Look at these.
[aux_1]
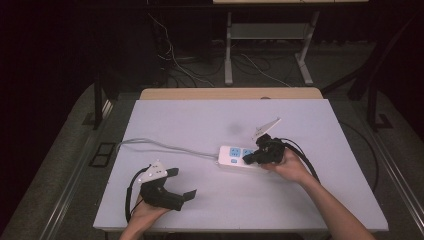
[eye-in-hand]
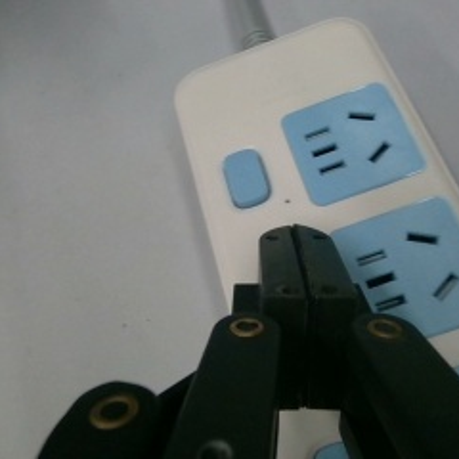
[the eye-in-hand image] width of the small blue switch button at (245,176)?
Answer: about 0.011m
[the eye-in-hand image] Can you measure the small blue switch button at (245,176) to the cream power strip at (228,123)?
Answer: about 0.022m
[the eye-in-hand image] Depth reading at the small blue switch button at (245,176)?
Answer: about 0.124m
